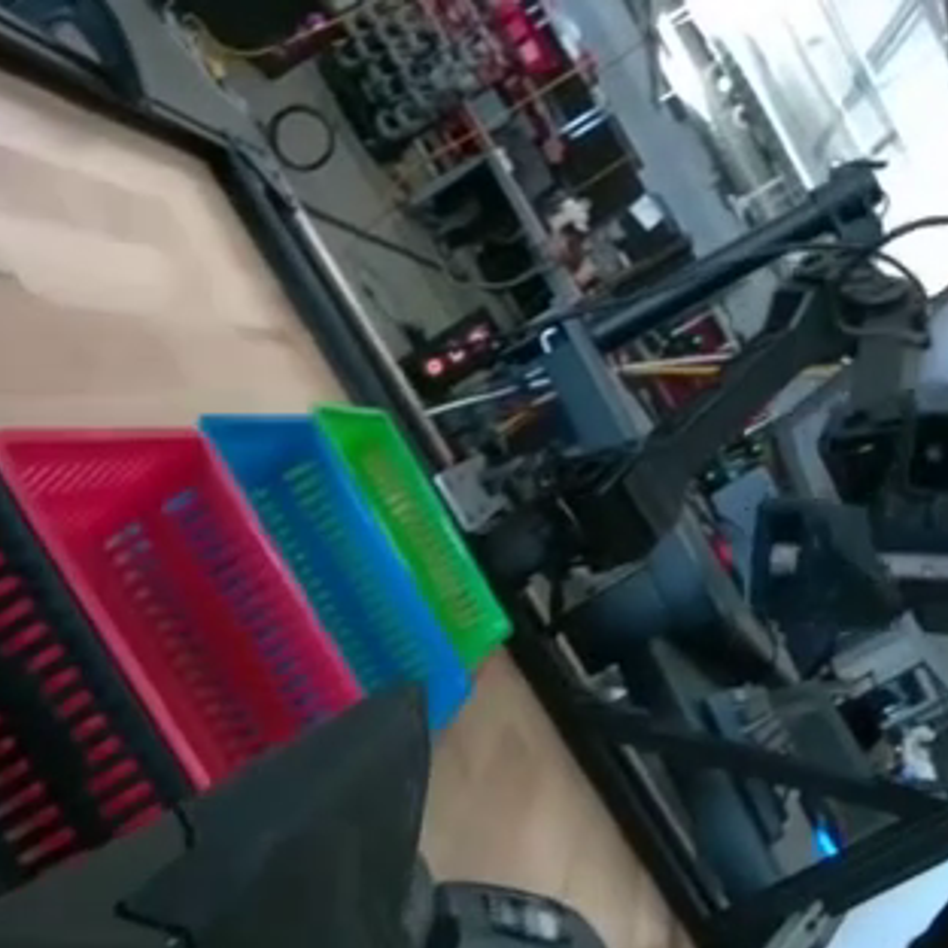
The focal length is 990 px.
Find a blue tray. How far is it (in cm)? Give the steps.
Position in the image: (305, 496)
Endpoints: (255, 418), (443, 724)
Apparent size = √((443 - 255)² + (724 - 418)²) = 359 px
True size ≈ 15.8 cm
Depth = focal length · true size / apparent size = 990 · 15.8 / 359 = 43.6 cm
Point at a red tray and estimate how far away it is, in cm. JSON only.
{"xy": [195, 606], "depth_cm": 37.5}
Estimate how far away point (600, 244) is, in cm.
387.4
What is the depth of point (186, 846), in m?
0.068
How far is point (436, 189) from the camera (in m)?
3.941
